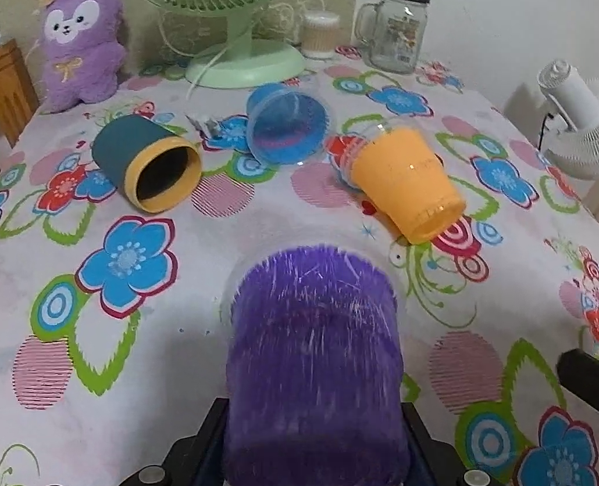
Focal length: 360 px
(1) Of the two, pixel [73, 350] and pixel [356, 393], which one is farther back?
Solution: pixel [73, 350]
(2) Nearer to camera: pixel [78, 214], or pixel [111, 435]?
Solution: pixel [111, 435]
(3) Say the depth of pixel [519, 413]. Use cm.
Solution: 18.1 cm
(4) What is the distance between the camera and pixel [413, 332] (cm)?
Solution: 21.8 cm
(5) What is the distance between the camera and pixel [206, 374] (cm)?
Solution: 19.6 cm
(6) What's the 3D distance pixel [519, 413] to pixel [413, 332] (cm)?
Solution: 9.3 cm
